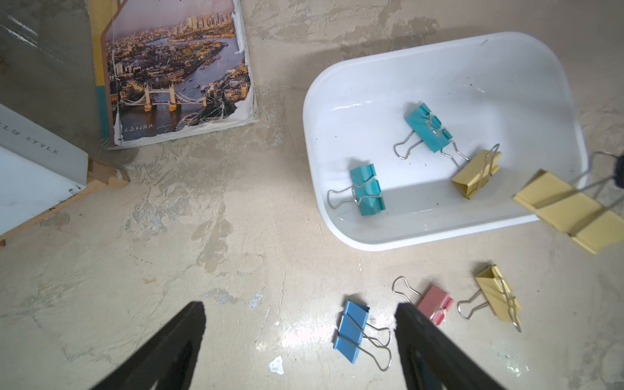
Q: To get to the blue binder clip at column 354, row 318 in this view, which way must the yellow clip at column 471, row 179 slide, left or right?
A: Left.
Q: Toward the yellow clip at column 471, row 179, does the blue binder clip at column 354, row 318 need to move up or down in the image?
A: Up.
